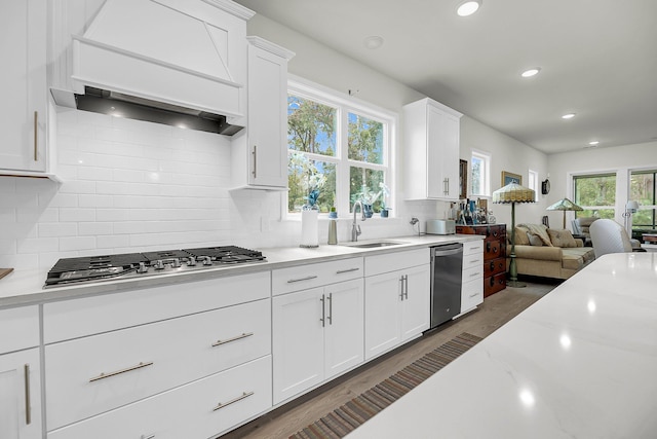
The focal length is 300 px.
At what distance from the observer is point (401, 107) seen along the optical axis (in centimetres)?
373

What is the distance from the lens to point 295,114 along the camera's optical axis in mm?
2791

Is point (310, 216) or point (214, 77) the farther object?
point (310, 216)

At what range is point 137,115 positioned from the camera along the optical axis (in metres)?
1.85

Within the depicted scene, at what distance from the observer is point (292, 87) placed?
2.70 m

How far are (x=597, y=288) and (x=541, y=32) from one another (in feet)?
8.94

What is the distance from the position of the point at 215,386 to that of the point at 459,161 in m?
4.15

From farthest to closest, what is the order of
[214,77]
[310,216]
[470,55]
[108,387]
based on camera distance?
[470,55] → [310,216] → [214,77] → [108,387]

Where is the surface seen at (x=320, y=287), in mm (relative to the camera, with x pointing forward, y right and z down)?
(1996, -51, 451)

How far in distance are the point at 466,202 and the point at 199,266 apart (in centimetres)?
440

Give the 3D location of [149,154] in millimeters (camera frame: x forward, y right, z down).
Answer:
(1927, -1152, -416)

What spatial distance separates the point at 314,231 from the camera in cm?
247

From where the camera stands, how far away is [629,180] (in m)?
7.05

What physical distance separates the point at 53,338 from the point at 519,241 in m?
6.15

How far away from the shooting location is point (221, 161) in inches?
87.9

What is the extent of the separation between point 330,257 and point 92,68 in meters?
1.61

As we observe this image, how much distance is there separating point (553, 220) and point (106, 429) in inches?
389

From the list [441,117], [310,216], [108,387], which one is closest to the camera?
[108,387]

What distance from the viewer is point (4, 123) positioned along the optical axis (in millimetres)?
1297

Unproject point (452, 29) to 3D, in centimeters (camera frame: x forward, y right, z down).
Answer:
(263, 109, -167)

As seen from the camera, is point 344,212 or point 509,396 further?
point 344,212

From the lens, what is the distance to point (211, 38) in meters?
1.83

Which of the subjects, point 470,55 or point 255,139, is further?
point 470,55
